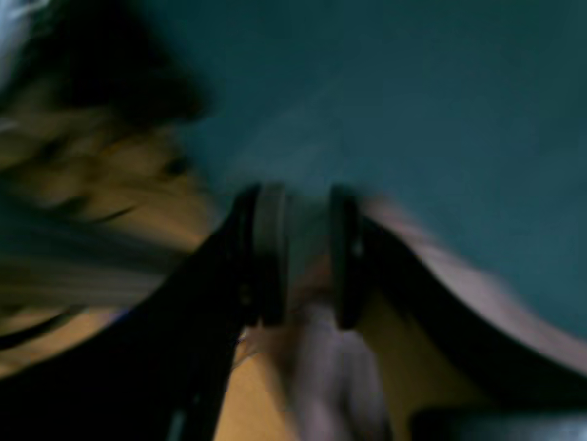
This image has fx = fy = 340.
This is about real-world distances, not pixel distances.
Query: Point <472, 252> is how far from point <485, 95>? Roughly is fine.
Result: 0.14 m
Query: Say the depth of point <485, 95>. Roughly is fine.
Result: 0.28 m
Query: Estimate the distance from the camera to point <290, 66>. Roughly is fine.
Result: 0.33 m
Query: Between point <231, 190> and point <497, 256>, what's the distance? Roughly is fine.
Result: 0.23 m
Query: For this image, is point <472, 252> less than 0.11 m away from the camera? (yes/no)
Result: No
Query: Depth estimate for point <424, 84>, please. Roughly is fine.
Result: 0.30 m
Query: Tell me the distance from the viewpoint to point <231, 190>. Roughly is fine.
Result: 0.31 m
